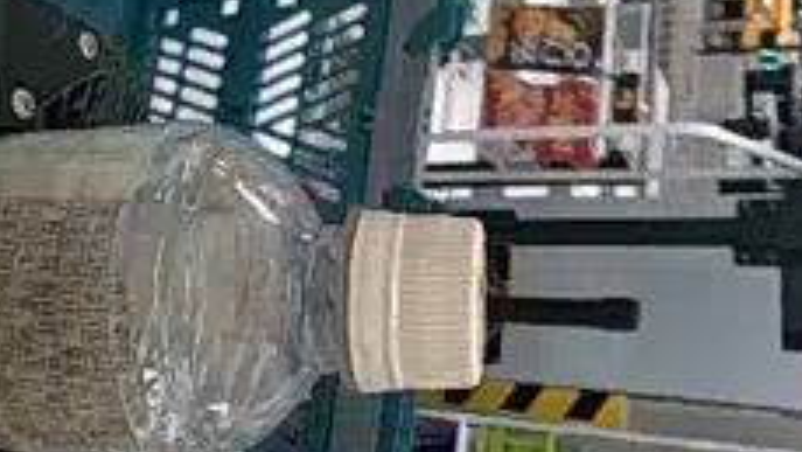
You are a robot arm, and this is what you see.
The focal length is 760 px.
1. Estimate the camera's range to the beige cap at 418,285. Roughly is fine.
Approx. 14 centimeters
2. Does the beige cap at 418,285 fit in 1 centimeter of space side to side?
No
